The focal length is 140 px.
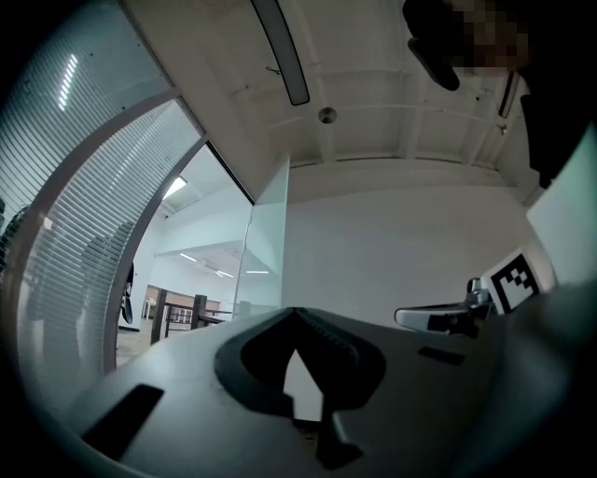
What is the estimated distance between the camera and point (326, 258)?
1386 millimetres

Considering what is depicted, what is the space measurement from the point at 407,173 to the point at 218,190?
3.725 meters

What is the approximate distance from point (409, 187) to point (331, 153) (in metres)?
1.362

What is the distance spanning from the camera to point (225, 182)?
2.748 meters

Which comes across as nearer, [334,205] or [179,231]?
[334,205]

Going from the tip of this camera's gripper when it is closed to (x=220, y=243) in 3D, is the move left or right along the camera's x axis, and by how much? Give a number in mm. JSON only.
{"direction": "left", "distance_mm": 1273}

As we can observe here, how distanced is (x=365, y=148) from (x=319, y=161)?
0.865 m

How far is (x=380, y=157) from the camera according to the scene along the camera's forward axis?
6.865 ft

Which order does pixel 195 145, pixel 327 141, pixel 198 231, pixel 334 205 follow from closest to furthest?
1. pixel 195 145
2. pixel 334 205
3. pixel 327 141
4. pixel 198 231

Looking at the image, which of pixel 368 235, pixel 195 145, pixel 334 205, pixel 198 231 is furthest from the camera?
pixel 198 231

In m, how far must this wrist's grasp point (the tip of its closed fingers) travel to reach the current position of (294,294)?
1.283

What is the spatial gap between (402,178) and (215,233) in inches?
125.37

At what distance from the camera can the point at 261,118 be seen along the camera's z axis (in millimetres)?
1755

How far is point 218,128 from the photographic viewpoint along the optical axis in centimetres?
100.1

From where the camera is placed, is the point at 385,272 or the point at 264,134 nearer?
the point at 385,272

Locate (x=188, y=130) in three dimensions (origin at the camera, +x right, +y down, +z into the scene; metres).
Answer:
(-0.793, -0.789, 0.719)

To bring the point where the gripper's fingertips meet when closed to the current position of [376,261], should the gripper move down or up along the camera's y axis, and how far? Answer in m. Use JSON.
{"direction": "down", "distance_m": 0.178}

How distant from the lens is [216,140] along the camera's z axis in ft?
3.262

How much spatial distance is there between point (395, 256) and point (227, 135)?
2.036m

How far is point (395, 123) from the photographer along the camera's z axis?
1625mm

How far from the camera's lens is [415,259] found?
1.136 metres

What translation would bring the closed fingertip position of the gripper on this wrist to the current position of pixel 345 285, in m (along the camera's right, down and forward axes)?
(0.435, 0.382, 1.107)

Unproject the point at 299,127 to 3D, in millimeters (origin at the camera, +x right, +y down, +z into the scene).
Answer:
(41, -1793, 1934)

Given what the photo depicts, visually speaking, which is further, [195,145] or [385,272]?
[385,272]

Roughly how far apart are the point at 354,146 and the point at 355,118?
19.66 inches

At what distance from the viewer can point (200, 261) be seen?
3.143 m

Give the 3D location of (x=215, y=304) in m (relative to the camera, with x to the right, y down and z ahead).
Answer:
(-1.871, 1.524, 2.752)
